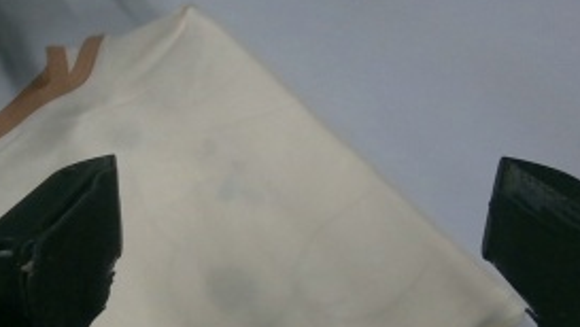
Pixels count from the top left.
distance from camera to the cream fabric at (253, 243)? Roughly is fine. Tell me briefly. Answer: Looks like 221 mm.
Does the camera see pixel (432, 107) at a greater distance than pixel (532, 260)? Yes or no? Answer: yes
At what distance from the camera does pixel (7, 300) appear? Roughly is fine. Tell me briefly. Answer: About 60 mm from the camera.
